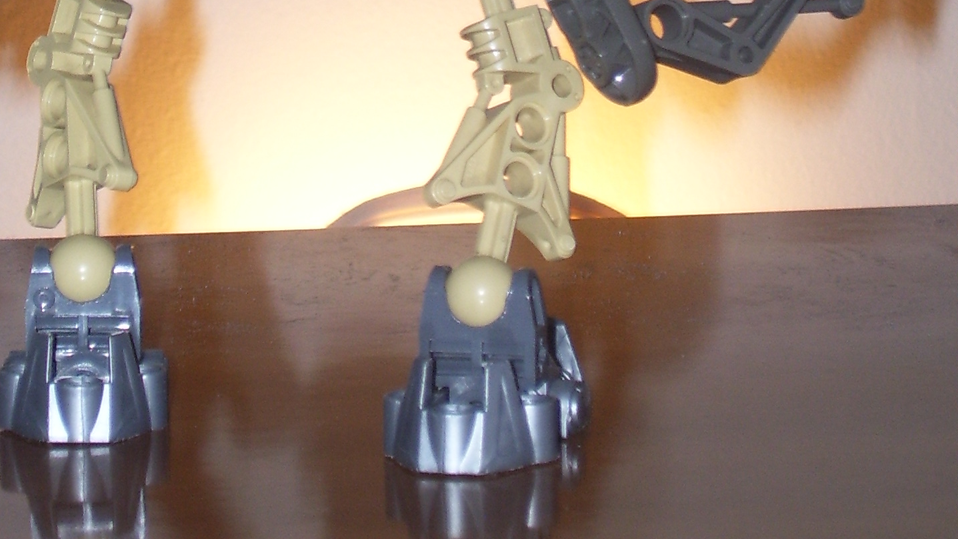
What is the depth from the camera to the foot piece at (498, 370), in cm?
56.9
